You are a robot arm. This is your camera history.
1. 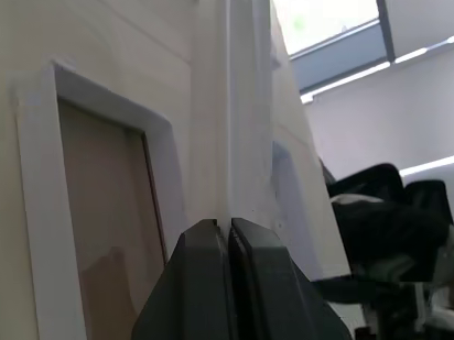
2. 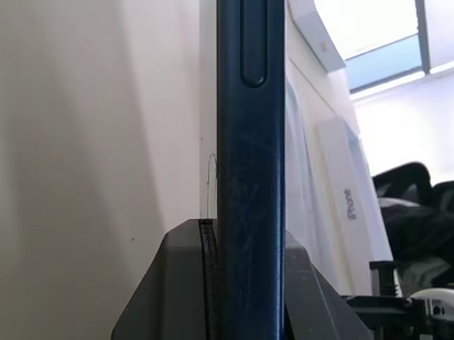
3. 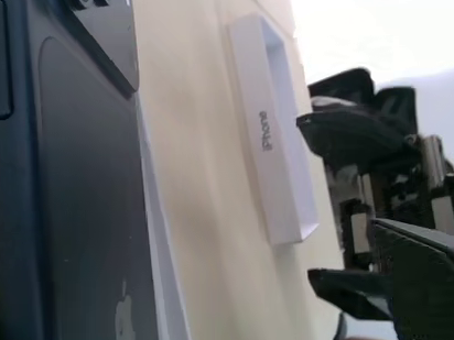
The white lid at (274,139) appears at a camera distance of thirty-six centimetres.
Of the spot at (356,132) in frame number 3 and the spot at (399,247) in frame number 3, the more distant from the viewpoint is the spot at (356,132) in frame number 3.
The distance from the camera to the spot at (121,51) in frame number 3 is eleven centimetres.
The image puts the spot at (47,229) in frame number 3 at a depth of six centimetres.
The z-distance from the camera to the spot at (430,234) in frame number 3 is nine centimetres.
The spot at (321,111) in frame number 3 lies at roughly eighteen centimetres from the camera.
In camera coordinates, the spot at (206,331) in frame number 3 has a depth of twenty-two centimetres.
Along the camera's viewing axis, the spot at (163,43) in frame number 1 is thirty-two centimetres out.
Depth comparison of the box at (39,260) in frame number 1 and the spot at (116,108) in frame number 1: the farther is the spot at (116,108) in frame number 1.
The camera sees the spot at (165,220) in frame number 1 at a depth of twenty-three centimetres.
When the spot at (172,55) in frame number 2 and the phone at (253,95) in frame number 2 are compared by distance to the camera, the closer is the phone at (253,95) in frame number 2.
